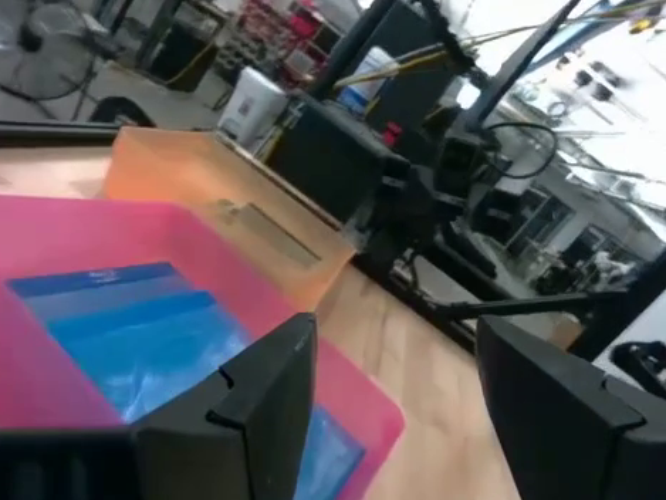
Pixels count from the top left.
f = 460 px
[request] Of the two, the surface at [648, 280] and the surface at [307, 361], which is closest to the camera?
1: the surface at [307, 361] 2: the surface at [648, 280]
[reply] 1: the surface at [307, 361]
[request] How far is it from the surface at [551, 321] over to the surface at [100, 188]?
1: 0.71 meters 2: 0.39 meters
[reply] 1: 0.71 meters
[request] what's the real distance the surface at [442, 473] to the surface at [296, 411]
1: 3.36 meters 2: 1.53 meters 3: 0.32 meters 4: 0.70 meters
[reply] 3: 0.32 meters
